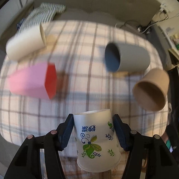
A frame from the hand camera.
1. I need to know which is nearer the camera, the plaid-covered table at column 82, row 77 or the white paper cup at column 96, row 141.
white paper cup
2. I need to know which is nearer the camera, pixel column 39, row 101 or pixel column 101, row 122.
pixel column 101, row 122
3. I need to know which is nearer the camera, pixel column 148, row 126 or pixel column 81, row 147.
pixel column 81, row 147
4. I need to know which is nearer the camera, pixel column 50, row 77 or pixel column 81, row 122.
pixel column 81, row 122
